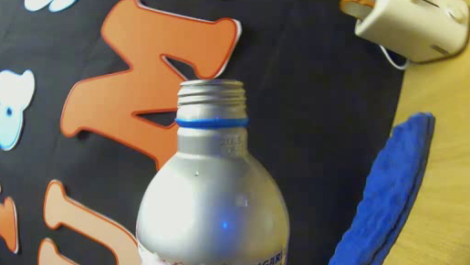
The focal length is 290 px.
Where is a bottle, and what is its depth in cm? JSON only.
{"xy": [212, 214], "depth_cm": 9.4}
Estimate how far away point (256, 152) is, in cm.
48.2
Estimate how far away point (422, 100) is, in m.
0.384
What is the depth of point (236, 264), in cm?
9.2
